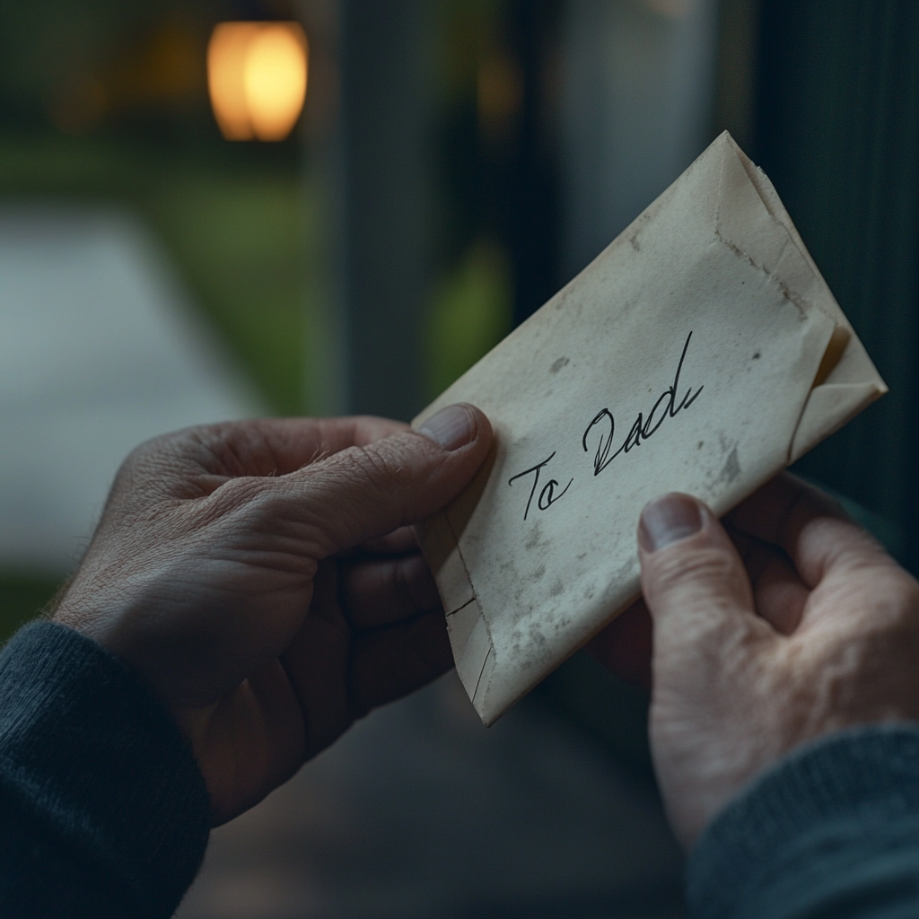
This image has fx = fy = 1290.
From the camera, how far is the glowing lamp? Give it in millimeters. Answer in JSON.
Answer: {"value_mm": 2523}
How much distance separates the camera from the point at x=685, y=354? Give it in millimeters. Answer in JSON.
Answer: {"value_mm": 702}
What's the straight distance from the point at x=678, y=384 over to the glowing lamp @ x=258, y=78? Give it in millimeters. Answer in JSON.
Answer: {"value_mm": 2023}
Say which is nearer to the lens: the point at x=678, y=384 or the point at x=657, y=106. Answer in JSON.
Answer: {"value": "point at x=678, y=384"}
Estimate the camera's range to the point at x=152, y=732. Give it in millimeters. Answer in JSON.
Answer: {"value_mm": 748}
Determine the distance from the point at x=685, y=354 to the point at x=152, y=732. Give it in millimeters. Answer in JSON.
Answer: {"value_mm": 374}
